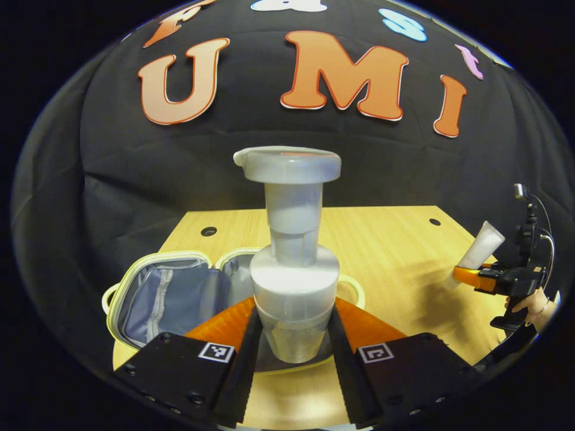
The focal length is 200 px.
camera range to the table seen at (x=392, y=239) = 22.4 in
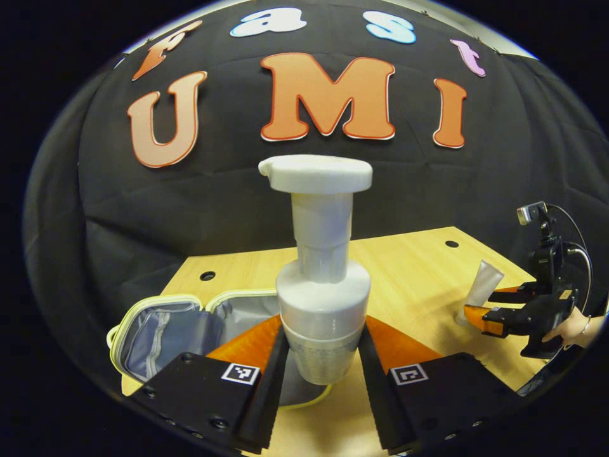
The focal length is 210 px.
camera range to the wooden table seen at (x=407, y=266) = 22.0 in
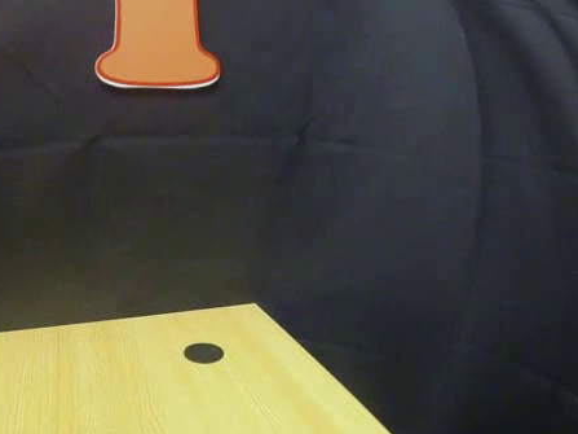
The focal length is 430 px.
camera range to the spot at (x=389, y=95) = 25.2 in
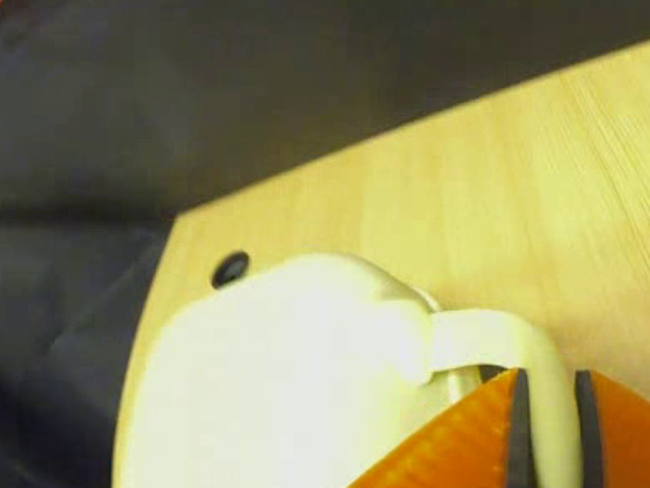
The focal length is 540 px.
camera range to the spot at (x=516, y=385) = 5.3 in
